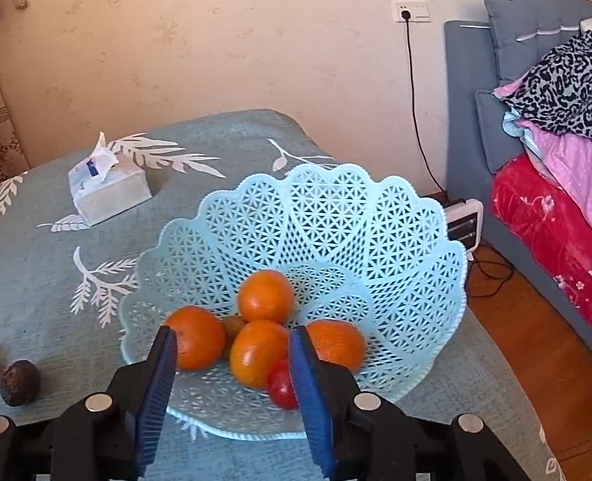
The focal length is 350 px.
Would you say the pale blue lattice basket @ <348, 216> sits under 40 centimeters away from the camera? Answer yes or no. yes
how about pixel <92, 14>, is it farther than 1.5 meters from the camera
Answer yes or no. no
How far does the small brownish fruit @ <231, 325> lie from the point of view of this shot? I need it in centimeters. 21.7 centimeters
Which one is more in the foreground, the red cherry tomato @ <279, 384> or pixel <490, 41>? the red cherry tomato @ <279, 384>
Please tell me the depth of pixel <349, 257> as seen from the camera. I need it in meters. 0.272 meters
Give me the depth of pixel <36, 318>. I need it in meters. 0.260 meters
